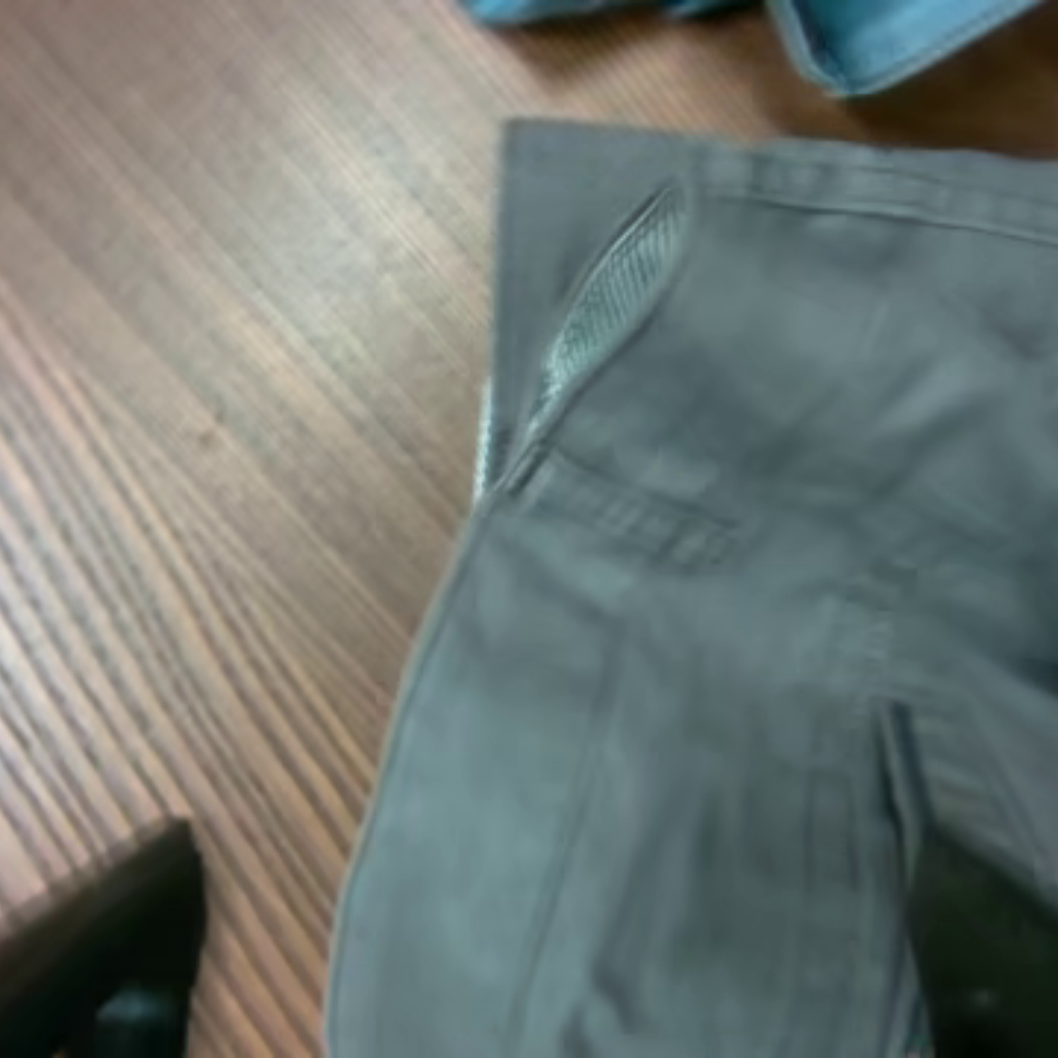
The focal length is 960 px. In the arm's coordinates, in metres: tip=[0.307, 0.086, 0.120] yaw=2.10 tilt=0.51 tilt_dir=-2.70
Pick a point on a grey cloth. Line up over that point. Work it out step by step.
Grey cloth: at (985, 542)
Spot straight below the gripper: (535, 704)
Offset right in the picture ≈ 0.109 m
Offset up in the picture ≈ 0.040 m
Picture right, in the arm's axes = (cos(yaw), sin(yaw)) = (cos(2.10), sin(2.10)) = (-0.505, 0.863)
Picture up, in the arm's axes = (-sin(yaw), cos(yaw)) = (-0.863, -0.505)
Move = offset right · picture right + offset up · picture up = 0.109 · (-0.505, 0.863) + 0.040 · (-0.863, -0.505) = (-0.090, 0.074) m
New position = tip + move = (0.307, 0.086) + (-0.090, 0.074) = (0.217, 0.160) m
Distance to move = √((-0.090)² + 0.074²) = 0.117 m
Already lined up (within 0.02 m)? 0.117 ≥ 0.02, so no
